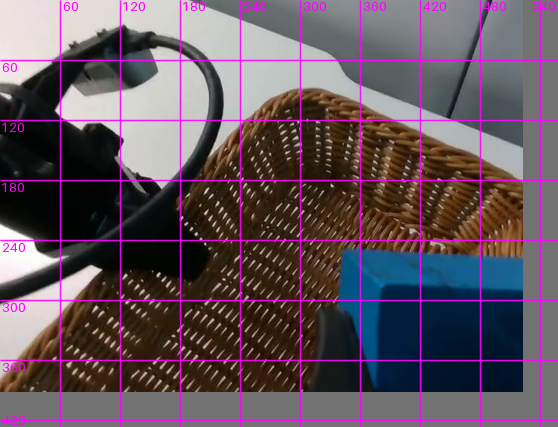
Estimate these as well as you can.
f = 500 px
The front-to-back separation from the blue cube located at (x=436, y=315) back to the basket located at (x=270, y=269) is 12.0 inches.
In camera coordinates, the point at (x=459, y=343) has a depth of 3.6 inches.
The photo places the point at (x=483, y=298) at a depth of 3.6 inches.
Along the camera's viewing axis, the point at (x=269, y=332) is 14.6 inches out.
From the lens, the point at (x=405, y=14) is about 22.2 inches away.
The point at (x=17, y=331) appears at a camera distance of 17.4 inches.
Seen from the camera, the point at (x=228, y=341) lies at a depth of 14.5 inches.
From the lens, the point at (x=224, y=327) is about 14.7 inches away.
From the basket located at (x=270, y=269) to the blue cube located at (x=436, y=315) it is 12.2 inches.
